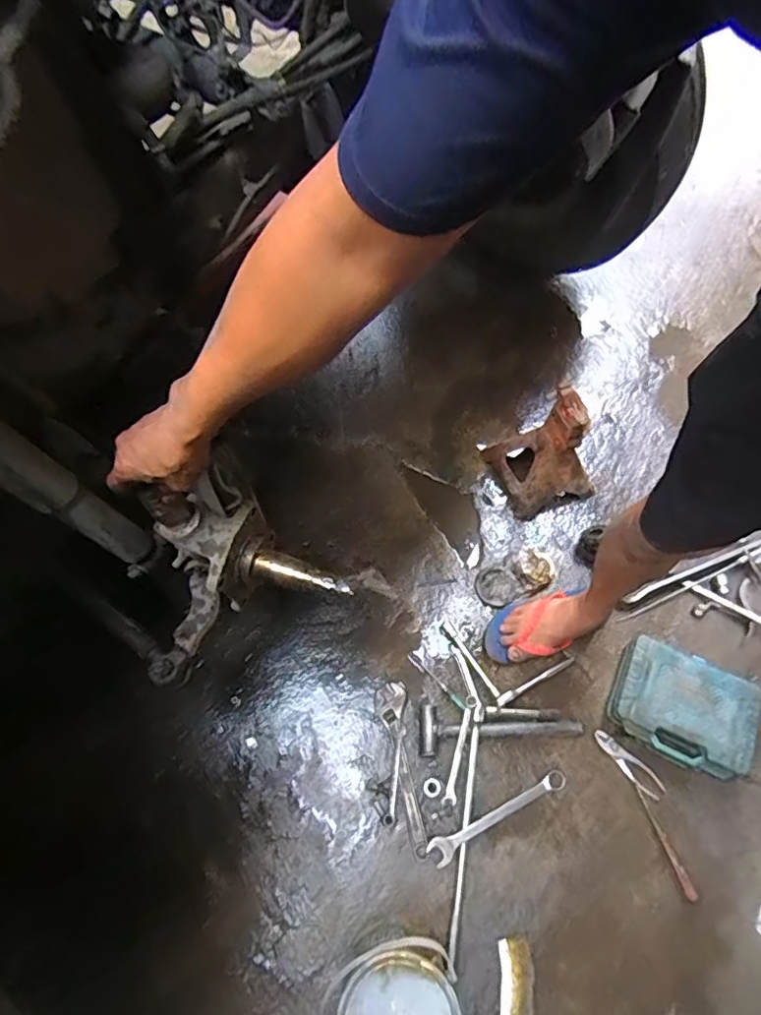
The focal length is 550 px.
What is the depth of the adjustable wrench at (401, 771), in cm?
101.5
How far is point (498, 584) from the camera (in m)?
1.153
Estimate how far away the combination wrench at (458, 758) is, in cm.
101.8
